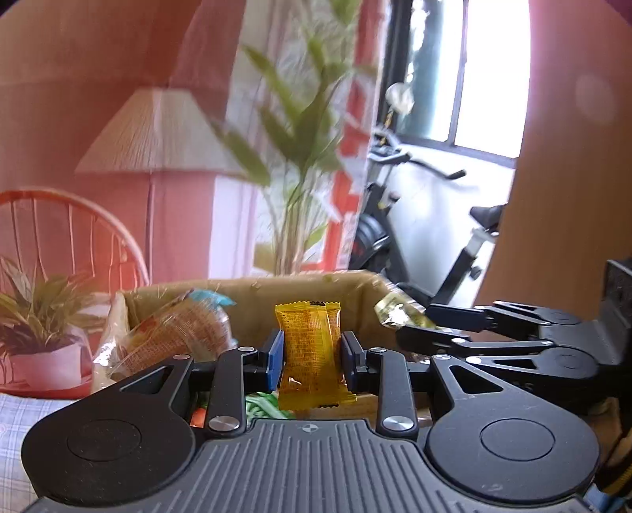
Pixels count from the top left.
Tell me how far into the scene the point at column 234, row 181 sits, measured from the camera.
It's roughly 465mm from the lens.
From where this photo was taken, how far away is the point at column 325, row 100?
The point at column 325, row 100 sits about 516mm away.
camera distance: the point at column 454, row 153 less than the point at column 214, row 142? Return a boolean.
False
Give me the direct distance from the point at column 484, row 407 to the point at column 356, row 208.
Roughly 681mm.
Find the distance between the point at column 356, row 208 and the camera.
Close to 714mm.
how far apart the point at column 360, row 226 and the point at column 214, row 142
approx 1123mm
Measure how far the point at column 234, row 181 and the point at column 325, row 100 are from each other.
Best guess: 248mm.
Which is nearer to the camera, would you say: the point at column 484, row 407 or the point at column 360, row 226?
Pretty sure it's the point at column 484, row 407.
